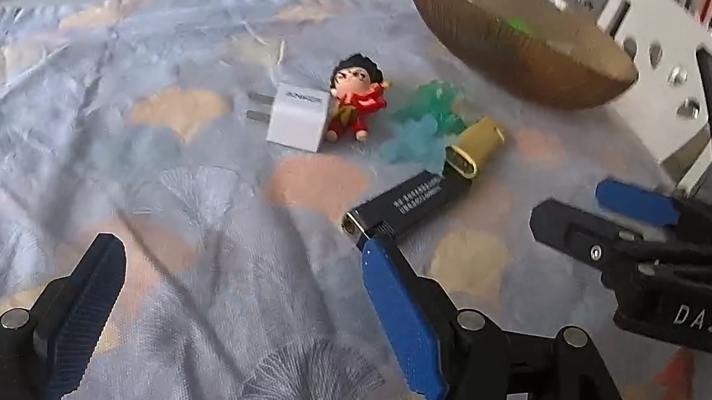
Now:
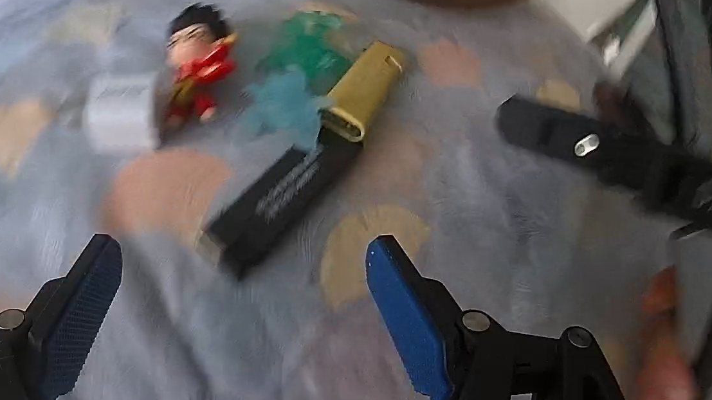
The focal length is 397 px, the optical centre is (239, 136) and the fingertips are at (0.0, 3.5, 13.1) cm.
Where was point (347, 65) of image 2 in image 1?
[464, 127]
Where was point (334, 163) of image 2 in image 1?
[450, 190]
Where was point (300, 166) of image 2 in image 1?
[427, 184]
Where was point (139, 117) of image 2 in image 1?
[318, 118]
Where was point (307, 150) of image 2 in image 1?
[435, 174]
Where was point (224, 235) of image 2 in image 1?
[366, 217]
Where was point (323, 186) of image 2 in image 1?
[440, 204]
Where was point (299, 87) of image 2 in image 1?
[431, 130]
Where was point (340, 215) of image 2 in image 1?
[449, 230]
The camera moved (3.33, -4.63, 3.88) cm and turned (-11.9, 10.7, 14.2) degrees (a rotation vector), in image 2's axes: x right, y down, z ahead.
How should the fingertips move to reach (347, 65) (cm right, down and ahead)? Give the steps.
Match in image 1: (464, 127)
Lens distortion: too large to triangulate
Estimated depth ≈ 19.6 cm
Right of the camera ≈ 5.5 cm
Down from the camera ≈ -3.6 cm
Offset = (right, down, depth) − fingertips = (5.5, -3.6, 19.6) − (0.0, 3.5, 13.1) = (5.5, -7.1, 6.5) cm
Between the fingers? no
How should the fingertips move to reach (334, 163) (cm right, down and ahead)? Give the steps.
Match in image 1: (450, 190)
Lens distortion: large, but it has little effect on this depth
Without the rotation = (450, 190) rotated by (11.9, -10.7, -14.2) degrees = (360, 66)
Shift in y = 66 − 163 = -97 px
Pixels from centre = 66 − 136 = -70 px
Depth = (focal length × move down − pixels from centre × move ahead) ÷ shift = (397 × (-4.63) − (-70) × 3.88) ÷ (-97) = (-1838.11 − (-271.6)) ÷ (-97) = -1566.51 ÷ (-97) = 16.1 cm
Right of the camera = (x − centre x) × depth ÷ focal length = (334 − 239) × 16.1 ÷ 397 = 3.9 cm
Down from the camera = (y − centre y) × depth ÷ focal length = (163 − 136) × 16.1 ÷ 397 = 1.1 cm
Offset = (right, down, depth) − fingertips = (3.9, 1.1, 16.1) − (0.0, 3.5, 13.1) = (3.9, -2.4, 3.0) cm
Between the fingers? no
